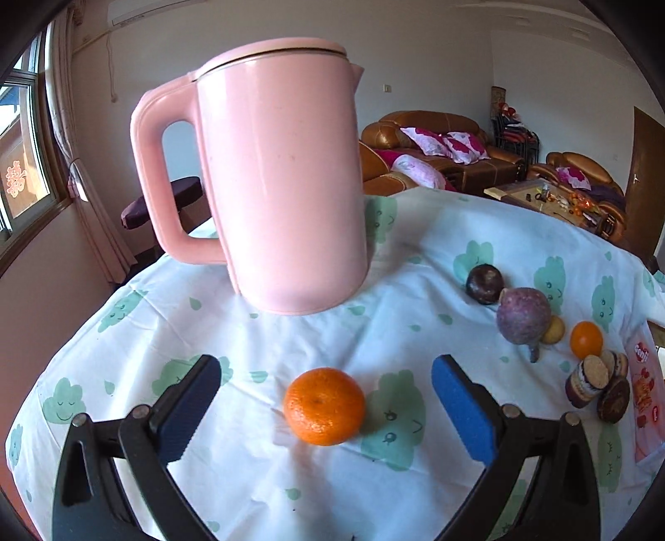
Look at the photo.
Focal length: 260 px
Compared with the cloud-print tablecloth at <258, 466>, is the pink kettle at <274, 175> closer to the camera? No.
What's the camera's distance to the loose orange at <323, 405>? 12.3 cm.
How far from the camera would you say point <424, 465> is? 11.2 cm.
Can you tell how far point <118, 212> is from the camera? 155.6 cm.
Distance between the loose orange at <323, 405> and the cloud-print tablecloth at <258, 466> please 6.1 cm.
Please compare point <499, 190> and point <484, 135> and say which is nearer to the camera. Point <499, 190>.
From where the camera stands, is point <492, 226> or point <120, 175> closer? Point <492, 226>.
